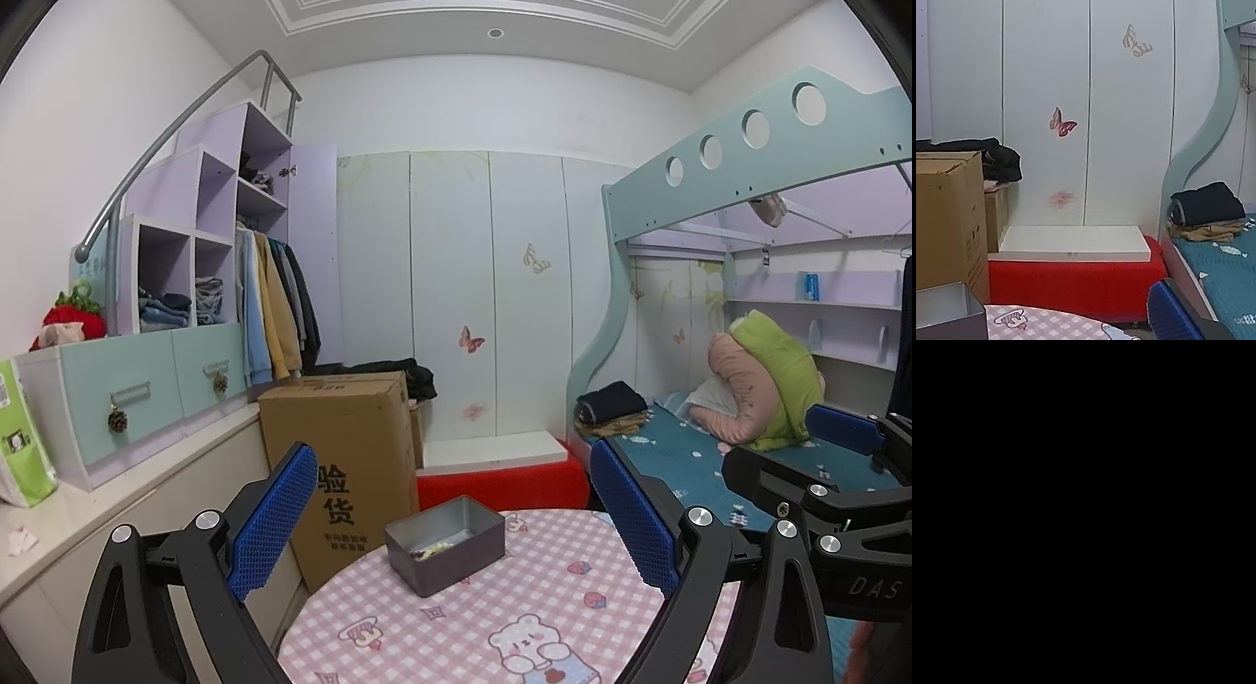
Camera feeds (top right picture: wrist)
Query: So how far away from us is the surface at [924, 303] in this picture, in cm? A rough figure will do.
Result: roughly 49 centimeters
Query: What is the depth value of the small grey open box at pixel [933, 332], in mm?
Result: roughly 410 millimeters
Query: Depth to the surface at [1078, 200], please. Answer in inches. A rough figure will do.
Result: roughly 71 inches
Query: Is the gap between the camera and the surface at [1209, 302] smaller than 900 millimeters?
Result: nope
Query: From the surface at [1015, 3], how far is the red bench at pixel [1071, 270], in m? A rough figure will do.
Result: roughly 1.23 meters
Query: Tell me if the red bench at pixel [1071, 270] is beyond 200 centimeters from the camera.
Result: nope
